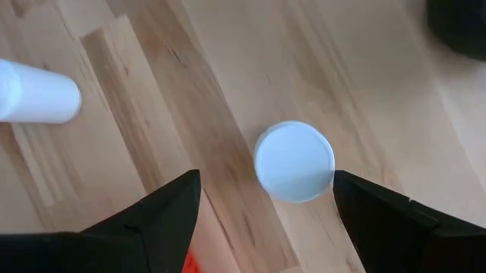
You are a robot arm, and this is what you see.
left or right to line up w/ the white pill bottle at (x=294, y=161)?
right
